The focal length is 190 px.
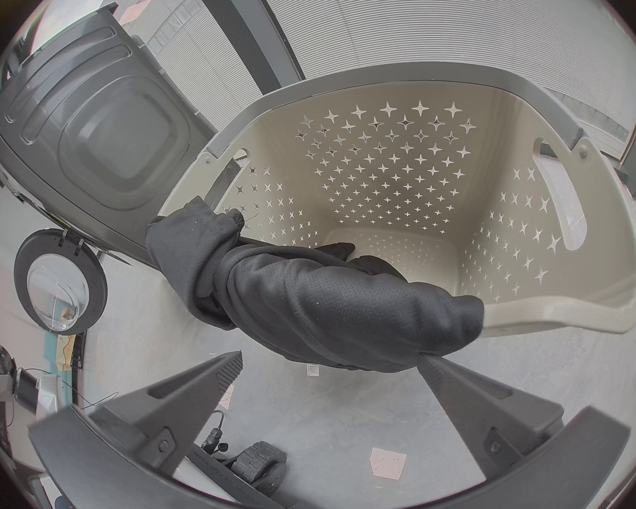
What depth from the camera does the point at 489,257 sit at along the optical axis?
0.207m

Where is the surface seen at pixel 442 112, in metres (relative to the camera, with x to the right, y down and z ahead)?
(0.150, -0.176, 0.169)

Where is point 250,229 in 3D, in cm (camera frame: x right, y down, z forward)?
(-11.1, -4.1, 30.0)

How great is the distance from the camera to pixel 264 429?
1.115ft

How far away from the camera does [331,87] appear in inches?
7.72

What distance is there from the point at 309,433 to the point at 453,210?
1.775 ft

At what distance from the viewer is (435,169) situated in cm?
24.5

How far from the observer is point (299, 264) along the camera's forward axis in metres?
0.116

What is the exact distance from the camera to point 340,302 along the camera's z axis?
0.091 metres

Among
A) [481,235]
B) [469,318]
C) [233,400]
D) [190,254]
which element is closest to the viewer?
[469,318]

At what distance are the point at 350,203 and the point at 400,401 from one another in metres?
0.425

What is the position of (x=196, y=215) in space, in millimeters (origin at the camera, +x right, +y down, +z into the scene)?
(-101, -33, 139)

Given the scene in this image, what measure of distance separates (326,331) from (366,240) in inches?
15.45

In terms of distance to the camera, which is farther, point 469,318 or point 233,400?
point 233,400

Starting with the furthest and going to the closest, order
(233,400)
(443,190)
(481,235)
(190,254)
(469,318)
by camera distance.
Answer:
(233,400), (443,190), (481,235), (190,254), (469,318)

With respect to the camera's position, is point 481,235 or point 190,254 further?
point 481,235

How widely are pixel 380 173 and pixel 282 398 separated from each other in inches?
20.25

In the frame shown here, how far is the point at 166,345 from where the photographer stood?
589mm

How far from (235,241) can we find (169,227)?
6.0cm

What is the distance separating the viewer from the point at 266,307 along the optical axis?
11.4cm

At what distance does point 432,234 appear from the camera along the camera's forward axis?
0.386 metres

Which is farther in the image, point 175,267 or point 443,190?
point 443,190

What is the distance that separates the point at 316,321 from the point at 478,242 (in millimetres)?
312
